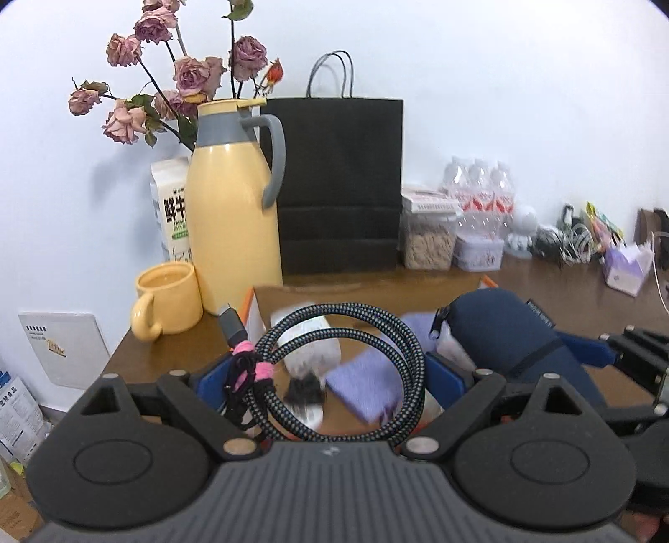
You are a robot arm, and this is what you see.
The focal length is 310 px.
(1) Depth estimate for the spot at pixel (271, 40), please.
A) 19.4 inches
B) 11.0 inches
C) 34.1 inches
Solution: A
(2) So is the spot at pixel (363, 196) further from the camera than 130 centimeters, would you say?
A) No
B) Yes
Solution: A
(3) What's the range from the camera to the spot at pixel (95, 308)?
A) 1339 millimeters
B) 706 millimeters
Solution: B
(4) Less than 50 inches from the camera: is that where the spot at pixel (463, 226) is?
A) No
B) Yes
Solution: B
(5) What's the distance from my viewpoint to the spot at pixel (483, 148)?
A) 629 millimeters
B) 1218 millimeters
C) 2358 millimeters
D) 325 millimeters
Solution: A
